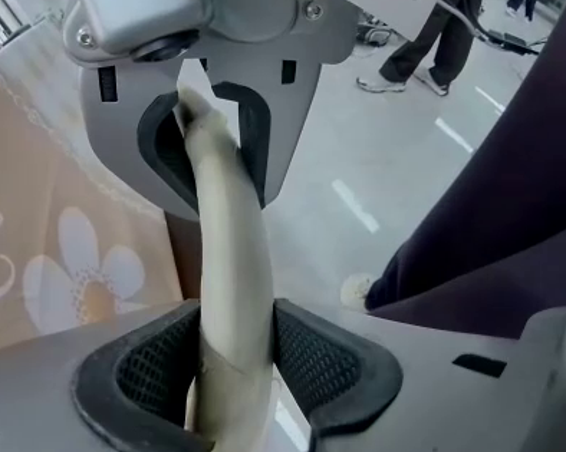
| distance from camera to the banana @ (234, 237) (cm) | 9.8 |
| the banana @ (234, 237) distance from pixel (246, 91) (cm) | 6.4 |
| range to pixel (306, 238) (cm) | 80.6 |
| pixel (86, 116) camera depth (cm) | 5.5 |
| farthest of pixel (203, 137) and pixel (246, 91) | pixel (203, 137) |
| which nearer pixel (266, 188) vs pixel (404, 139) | pixel (266, 188) |
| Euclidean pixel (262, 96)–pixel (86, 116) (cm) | 7.2 |
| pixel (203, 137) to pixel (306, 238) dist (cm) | 71.7 |
